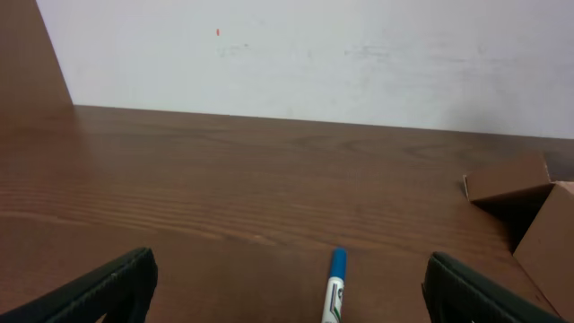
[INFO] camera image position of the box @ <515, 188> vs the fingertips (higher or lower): Higher.
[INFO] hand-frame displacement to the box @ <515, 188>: Right by 247 millimeters / down by 92 millimeters / forward by 200 millimeters.
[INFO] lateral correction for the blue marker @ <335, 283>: Right by 44 millimeters.
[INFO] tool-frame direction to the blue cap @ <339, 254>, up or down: Down.
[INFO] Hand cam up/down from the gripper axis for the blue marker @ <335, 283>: Down.
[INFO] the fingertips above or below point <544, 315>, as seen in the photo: Above.
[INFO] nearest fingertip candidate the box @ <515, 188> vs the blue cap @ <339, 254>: The blue cap.
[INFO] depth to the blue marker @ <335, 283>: 268 millimeters.
